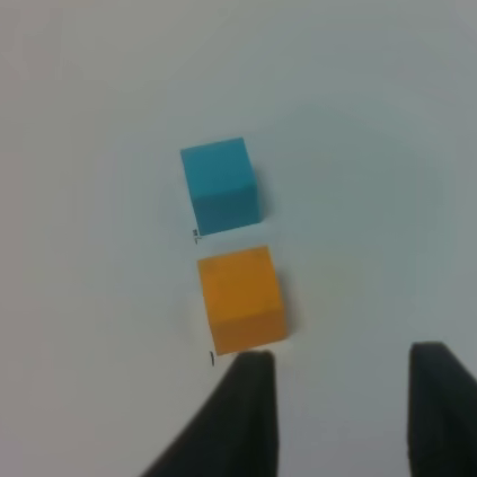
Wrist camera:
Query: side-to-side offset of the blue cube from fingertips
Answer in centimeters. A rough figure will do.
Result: left: 5 cm
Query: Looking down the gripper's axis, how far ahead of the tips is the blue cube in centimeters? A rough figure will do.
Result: ~29 cm
